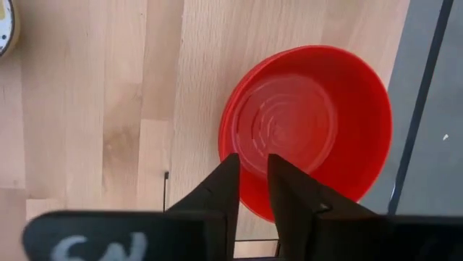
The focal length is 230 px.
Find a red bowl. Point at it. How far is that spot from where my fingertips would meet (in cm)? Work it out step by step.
Where the fingertips would meet: pixel (252, 170), depth ≈ 10.9 cm
Red bowl: pixel (307, 111), depth ≈ 19.2 cm
Ahead = object depth - fingertip depth = 19.2 - 10.9 = 8.3 cm
Right of the fingertips ≈ 5.4 cm
Down from the fingertips ≈ -3.5 cm
Distance = √(ahead² + right² + down²) = √(8.3² + 5.4² + (-3.5)²) = 10.5 cm
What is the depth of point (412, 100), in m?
1.237
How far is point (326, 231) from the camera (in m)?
0.055
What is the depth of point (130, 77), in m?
0.313
